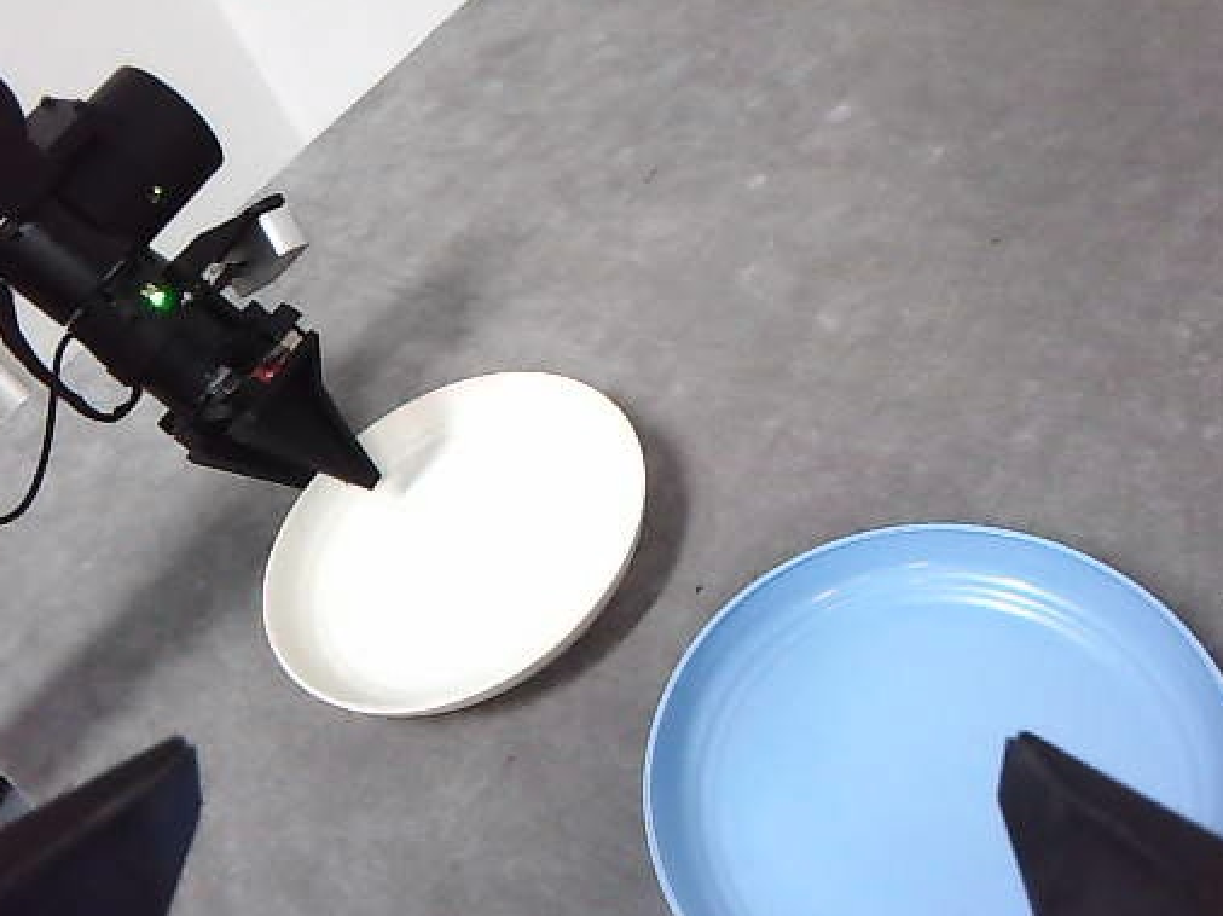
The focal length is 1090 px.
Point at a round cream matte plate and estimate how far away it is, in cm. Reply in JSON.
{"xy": [426, 590], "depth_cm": 53.1}
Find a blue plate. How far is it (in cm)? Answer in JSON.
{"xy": [835, 719], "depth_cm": 41.0}
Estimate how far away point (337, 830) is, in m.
0.469
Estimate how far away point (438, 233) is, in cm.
72.8
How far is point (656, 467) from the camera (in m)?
0.533
